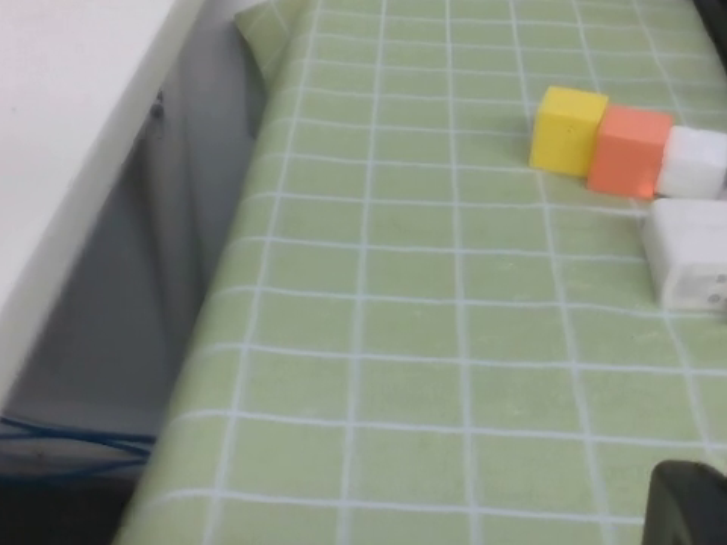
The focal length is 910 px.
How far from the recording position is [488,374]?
39.9 cm

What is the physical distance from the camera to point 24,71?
1.853ft

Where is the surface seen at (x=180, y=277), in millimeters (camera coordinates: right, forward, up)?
(-177, 885, -5)

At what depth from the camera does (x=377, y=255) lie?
0.465 metres

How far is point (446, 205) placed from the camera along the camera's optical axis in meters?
0.501

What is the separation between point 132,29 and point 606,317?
37.5 cm

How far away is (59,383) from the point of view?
1.009 metres

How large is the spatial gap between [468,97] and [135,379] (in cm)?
55.2

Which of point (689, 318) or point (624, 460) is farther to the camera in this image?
point (689, 318)

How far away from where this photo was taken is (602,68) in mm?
635

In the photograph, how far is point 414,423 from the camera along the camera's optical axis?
0.376 m

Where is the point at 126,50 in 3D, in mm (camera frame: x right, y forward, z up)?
(-152, 594, 143)

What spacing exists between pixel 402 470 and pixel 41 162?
0.856 ft

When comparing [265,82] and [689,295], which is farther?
[265,82]

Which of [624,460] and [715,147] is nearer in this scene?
[624,460]

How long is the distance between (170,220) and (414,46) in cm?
30.7

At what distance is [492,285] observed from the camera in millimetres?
447
